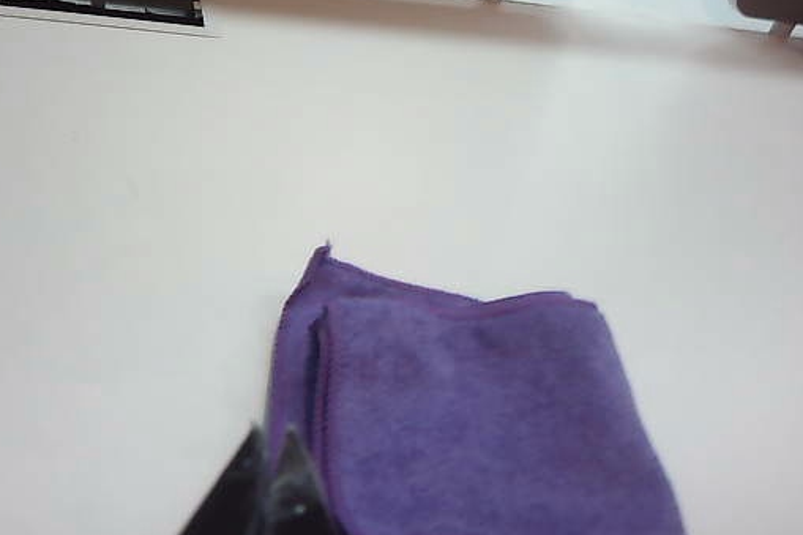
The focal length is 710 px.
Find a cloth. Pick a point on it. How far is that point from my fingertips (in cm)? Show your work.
Where the fingertips would meet: pixel (271, 458), depth ≈ 9.5 cm
Cloth: pixel (459, 420), depth ≈ 29.0 cm
Forward = object depth - fingertip depth = 29.0 - 9.5 = 19.5 cm
Right of the fingertips ≈ 5.7 cm
Down from the fingertips ≈ 6.3 cm
Total distance = √(forward² + right² + down²) = √(19.5² + 5.7² + 6.3²) = 21.3 cm
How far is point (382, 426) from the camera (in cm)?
27.5
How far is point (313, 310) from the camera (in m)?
0.322
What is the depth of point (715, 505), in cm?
29.6
